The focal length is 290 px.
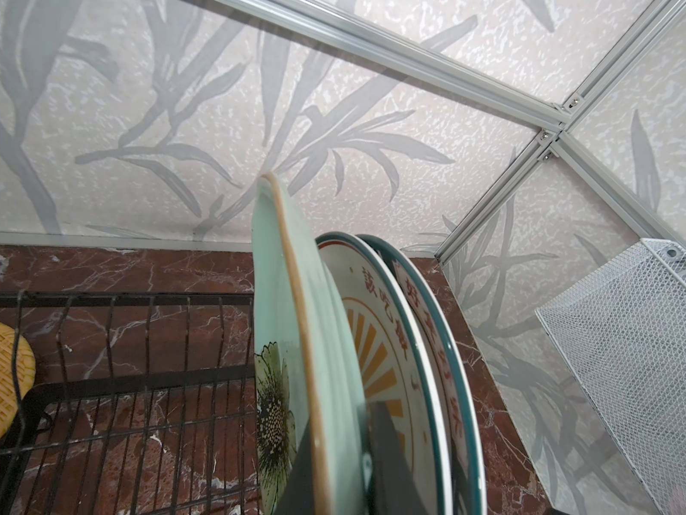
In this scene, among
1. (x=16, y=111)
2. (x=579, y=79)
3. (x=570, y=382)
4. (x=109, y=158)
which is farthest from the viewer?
(x=570, y=382)

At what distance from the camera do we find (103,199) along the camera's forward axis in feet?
1.53

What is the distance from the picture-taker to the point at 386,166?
1.790 feet

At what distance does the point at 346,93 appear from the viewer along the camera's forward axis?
424 mm

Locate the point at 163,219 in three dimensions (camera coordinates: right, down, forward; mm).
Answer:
(-313, -63, 520)

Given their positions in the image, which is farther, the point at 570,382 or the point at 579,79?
the point at 570,382

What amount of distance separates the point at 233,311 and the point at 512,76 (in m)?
0.59

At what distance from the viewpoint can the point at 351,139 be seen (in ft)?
1.59

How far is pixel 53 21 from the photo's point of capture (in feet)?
1.00

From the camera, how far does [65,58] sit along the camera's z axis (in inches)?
12.95

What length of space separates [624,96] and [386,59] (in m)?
0.42

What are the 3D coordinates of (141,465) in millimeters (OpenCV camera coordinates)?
(-235, 227, 349)

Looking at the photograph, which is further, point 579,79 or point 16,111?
point 579,79

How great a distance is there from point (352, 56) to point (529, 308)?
56.4 cm

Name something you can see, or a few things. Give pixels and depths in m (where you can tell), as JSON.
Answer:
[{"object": "racked sunburst plate", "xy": [373, 351]}, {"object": "lettered-rim plate", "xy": [437, 318], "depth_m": 0.115}, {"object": "pale teal plate", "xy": [276, 285]}]

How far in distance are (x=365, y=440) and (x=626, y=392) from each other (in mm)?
588

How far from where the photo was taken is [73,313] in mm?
419

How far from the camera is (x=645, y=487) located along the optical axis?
0.34 meters
